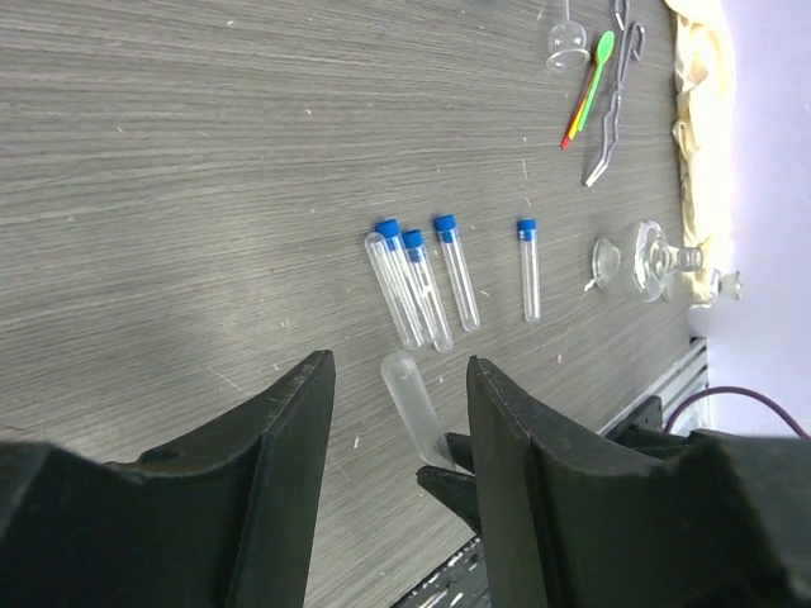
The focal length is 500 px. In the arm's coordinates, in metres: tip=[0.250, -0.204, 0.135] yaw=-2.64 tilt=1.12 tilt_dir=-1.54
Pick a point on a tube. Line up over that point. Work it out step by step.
Tube: at (446, 224)
Spot straight below the gripper: (224, 348)
Offset right in the image ≈ 0.143 m
Offset up in the image ≈ 0.079 m
Image right, in the arm's axes = (cos(yaw), sin(yaw)) = (cos(-2.64), sin(-2.64)) = (-0.877, -0.481)
Image up, in the arm's axes = (-sin(yaw), cos(yaw)) = (0.481, -0.877)
Move = offset right · image right + offset up · image up = 0.143 · (-0.877, -0.481) + 0.079 · (0.481, -0.877) = (-0.087, -0.138) m
Target = tip + move = (0.250, -0.204) + (-0.087, -0.138) = (0.163, -0.342) m
Length of the move = √((-0.087)² + (-0.138)²) = 0.163 m
Lined up already (within 0.02 m)? 0.163 ≥ 0.02, so no
